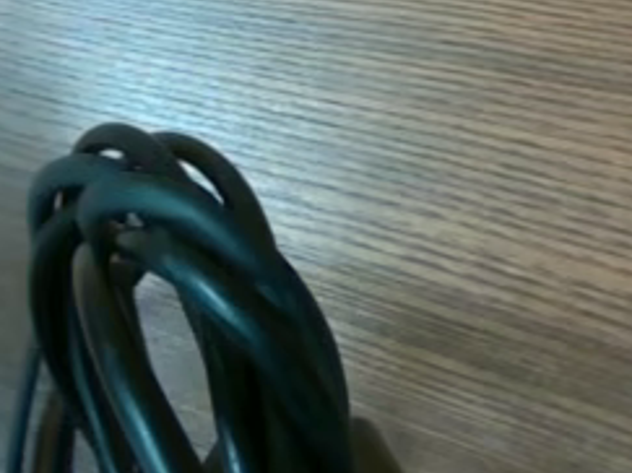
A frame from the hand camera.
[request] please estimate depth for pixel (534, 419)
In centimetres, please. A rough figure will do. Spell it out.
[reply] nineteen centimetres
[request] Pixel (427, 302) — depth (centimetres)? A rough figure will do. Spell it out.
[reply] twenty centimetres
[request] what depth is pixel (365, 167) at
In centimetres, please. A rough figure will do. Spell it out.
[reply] twenty-one centimetres
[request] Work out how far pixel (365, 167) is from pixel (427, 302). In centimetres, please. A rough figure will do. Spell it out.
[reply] four centimetres
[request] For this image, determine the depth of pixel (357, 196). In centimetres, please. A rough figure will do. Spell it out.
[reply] twenty-one centimetres
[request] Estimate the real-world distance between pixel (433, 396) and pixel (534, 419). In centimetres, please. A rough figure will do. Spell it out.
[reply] two centimetres
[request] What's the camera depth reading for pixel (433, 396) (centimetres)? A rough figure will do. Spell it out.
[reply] nineteen centimetres
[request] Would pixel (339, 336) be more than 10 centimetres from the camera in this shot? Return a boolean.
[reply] true
